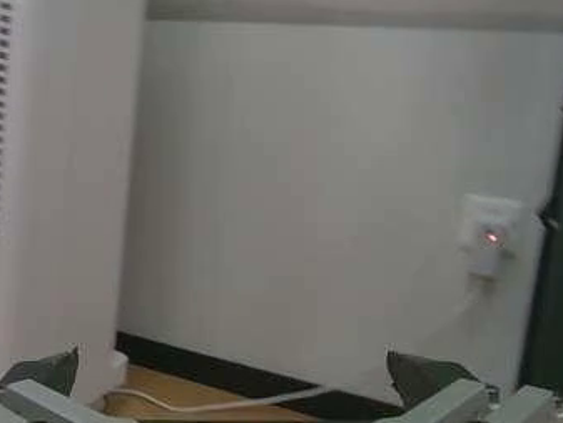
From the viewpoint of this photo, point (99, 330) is 39 in away.
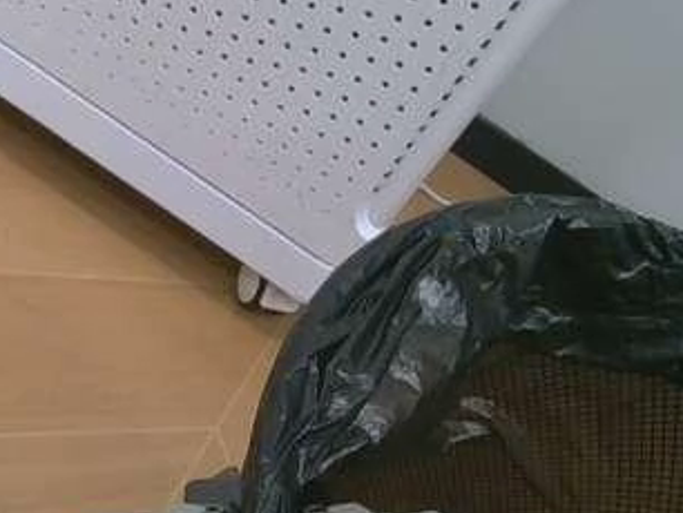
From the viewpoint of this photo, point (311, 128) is 24 in away.
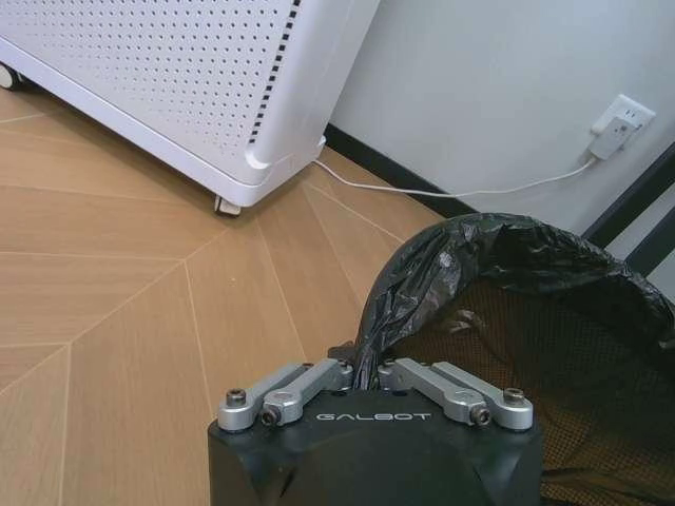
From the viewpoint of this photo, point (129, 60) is 24 in away.
